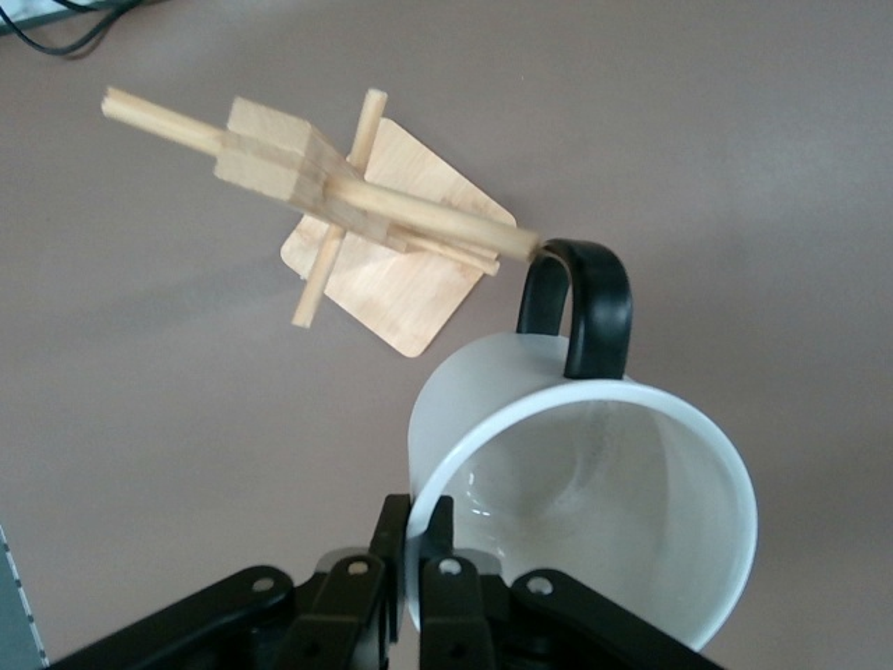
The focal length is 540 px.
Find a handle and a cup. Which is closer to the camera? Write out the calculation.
Handle: at (590, 265), depth: about 13.7 cm
Cup: at (581, 471), depth: about 21.7 cm
Compare the depths: 13.7 < 21.7
Closer to the camera: handle
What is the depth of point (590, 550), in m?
0.200
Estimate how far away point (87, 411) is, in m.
0.527
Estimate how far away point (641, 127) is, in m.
0.485
